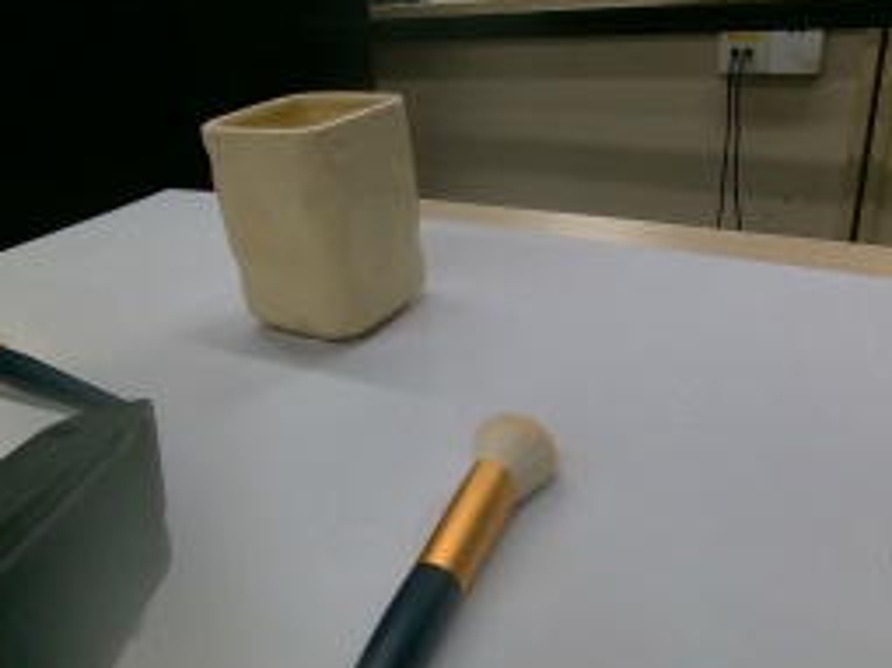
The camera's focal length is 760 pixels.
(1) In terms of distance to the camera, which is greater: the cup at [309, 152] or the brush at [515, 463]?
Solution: the cup
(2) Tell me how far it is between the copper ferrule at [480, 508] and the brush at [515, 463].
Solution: 0.9 in
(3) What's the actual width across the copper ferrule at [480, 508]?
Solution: 0.7 in
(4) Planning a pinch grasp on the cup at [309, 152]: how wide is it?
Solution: 3.7 in
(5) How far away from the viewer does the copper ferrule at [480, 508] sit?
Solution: 9.4 in
